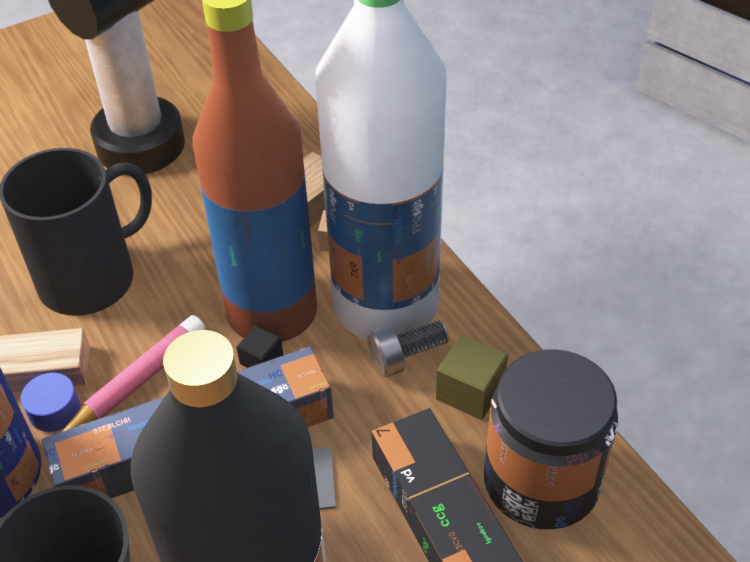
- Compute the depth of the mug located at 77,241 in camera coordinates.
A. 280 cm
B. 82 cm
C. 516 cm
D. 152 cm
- B
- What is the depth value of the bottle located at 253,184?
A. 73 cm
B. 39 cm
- A
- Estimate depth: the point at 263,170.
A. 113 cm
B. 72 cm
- B
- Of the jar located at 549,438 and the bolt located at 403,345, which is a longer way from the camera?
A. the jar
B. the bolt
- B
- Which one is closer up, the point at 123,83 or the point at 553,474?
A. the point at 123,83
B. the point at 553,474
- B
